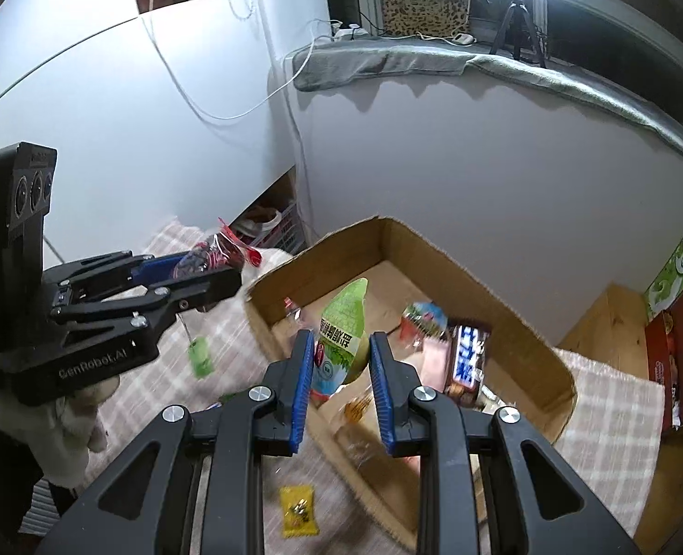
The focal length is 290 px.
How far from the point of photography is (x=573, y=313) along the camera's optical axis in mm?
653

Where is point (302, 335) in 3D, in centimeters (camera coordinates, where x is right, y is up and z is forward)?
(-1.6, -2.4, 11.5)

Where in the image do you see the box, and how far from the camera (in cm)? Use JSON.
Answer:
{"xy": [497, 326], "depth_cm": 21.6}

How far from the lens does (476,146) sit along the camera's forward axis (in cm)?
50.2

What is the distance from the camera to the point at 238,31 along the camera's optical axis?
41.5 centimetres

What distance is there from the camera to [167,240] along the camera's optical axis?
41.6cm

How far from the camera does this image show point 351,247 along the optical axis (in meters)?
0.30

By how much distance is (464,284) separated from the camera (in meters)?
0.24

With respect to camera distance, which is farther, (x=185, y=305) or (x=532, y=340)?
(x=532, y=340)

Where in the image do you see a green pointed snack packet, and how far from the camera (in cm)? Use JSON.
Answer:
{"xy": [343, 333], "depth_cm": 11.2}

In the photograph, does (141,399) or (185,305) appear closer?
(185,305)

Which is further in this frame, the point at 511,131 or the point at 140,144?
the point at 511,131

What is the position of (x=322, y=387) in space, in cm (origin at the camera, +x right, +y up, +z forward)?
(-0.8, -4.7, 11.5)

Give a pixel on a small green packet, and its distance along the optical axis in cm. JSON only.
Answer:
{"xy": [200, 356], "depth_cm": 27.5}

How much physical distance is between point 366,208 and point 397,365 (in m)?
0.73

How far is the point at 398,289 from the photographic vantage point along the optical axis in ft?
0.98

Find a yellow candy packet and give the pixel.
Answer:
[297,511]

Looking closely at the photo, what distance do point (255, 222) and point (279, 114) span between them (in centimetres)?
32.5

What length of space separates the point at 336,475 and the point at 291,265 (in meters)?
0.19

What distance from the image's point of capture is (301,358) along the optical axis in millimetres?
99

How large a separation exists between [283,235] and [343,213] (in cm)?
20.5

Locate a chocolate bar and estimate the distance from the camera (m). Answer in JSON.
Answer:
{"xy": [466, 361], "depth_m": 0.187}
